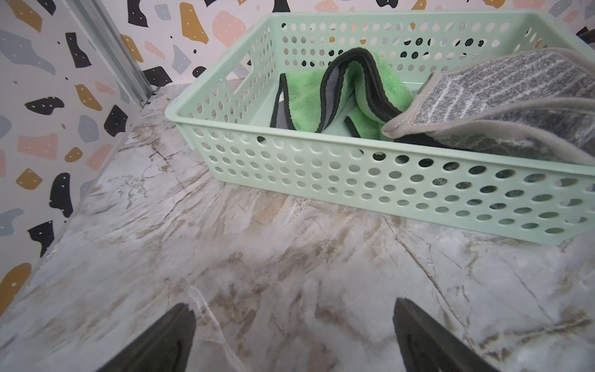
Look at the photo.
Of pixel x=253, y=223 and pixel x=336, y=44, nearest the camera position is pixel x=253, y=223.
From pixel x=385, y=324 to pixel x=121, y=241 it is 9.3 inches.
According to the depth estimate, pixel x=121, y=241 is 7.7 inches from the camera.
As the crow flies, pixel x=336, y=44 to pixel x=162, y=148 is 10.9 inches.
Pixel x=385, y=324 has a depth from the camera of 5.7 inches.
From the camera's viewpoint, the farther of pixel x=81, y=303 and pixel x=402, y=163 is pixel x=81, y=303.
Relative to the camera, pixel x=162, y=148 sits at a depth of 10.7 inches.
